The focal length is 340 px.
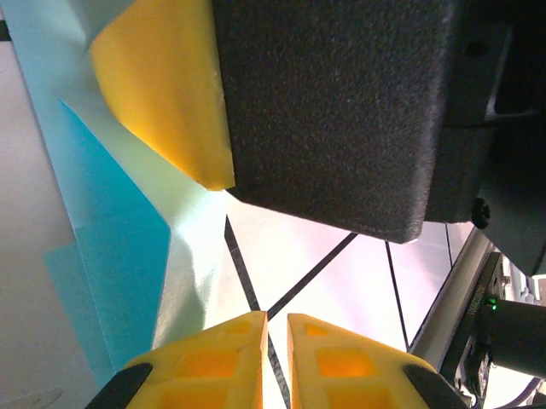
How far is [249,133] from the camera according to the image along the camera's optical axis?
2.04 inches

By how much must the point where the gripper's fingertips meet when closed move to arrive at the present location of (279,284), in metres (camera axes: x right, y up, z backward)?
(0.002, 0.005, -0.035)

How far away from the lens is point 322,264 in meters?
0.149

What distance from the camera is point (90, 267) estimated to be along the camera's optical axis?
0.263 feet

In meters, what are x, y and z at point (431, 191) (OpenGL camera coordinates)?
(0.030, 0.003, -0.064)

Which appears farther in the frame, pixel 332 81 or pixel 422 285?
pixel 422 285

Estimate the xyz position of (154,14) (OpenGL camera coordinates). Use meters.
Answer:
(-0.017, 0.027, -0.048)

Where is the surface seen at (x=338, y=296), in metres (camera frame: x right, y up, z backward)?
(0.031, -0.042, -0.158)

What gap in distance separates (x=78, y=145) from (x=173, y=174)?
0.025 metres

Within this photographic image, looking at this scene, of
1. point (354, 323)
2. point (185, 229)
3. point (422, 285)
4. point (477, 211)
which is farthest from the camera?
point (422, 285)

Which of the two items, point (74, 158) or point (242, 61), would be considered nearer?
point (242, 61)

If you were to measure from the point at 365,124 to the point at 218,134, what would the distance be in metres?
0.022

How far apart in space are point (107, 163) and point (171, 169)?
1.7cm

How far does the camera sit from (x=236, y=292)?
0.113 meters

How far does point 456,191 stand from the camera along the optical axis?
0.206ft

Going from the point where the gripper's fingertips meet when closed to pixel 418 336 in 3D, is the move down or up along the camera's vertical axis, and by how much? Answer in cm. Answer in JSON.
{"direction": "down", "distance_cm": 5.5}

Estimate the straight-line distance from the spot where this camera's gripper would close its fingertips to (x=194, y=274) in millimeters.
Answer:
29

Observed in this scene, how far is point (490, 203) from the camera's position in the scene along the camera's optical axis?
65 millimetres

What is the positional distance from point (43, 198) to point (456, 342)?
1.020 feet

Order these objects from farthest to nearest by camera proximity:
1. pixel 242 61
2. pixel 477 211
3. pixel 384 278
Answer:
pixel 384 278
pixel 477 211
pixel 242 61

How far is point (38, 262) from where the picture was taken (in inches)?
2.86

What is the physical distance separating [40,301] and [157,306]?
2.8 cm

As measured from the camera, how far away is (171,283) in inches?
3.76

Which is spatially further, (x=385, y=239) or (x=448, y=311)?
(x=448, y=311)

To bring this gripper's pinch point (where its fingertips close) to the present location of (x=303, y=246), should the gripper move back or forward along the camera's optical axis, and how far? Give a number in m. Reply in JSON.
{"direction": "forward", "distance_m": 0.046}

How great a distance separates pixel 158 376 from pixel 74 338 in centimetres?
3.1

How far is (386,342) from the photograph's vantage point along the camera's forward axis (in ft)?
0.642
